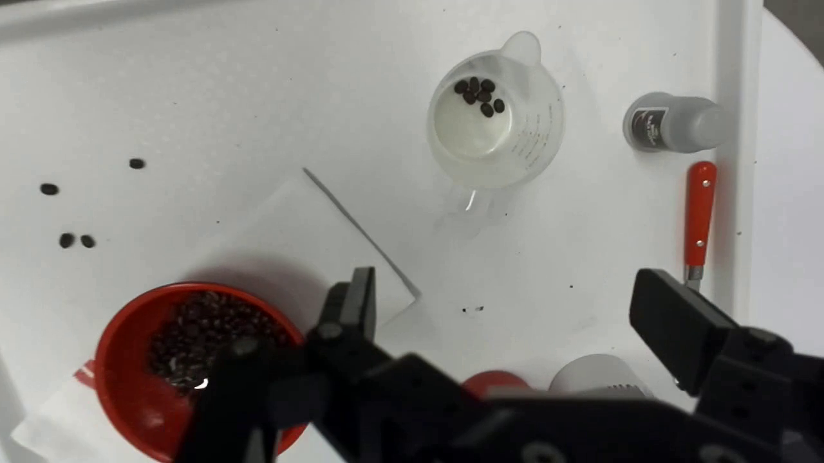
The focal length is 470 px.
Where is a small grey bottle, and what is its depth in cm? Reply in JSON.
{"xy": [682, 124], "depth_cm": 30.1}
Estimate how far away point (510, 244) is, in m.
0.388
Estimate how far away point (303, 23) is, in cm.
33.2
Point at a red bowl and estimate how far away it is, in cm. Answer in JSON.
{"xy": [114, 366], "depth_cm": 35.0}
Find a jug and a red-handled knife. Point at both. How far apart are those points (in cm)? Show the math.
Jug: at (537, 145), depth ≈ 35.3 cm
Red-handled knife: at (701, 202), depth ≈ 37.3 cm
Offset in the image plane ≈ 14.1 cm
Depth offset = 37.3 - 35.3 = 2.0 cm
Straight-line distance = sqrt(offset in the image plane^2 + depth offset^2) = sqrt(14.1^2 + 2.0^2) = 14.2 cm
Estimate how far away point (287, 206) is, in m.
0.369
